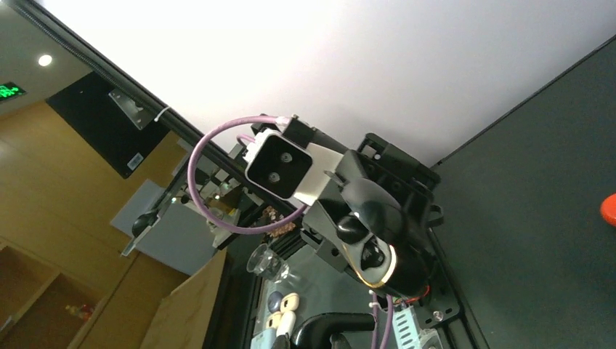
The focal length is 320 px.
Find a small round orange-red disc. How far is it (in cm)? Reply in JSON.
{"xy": [608, 206], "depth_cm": 38.2}
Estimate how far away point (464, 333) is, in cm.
43.2
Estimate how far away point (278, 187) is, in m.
0.24
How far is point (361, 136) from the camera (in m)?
0.75
